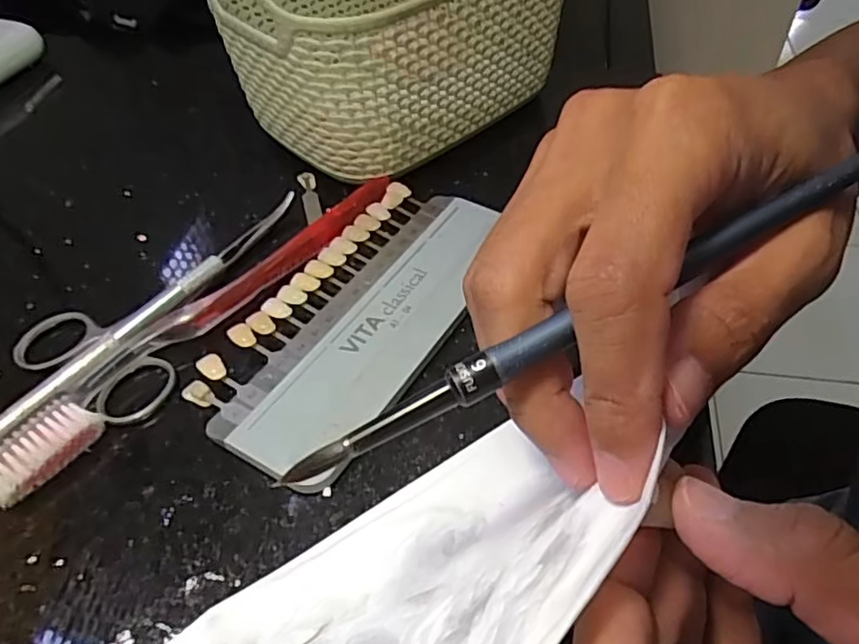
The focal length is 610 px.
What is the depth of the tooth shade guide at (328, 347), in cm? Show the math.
Opposite edges: (221, 446), (491, 209)
Real size ≈ 14.3 cm
Size in pixels = √((491 − 221)² + (446 − 209)²) = 359 px
Distance = focal length × real size / size in pixels = 610 × 14.3 / 359 = 24.3 cm
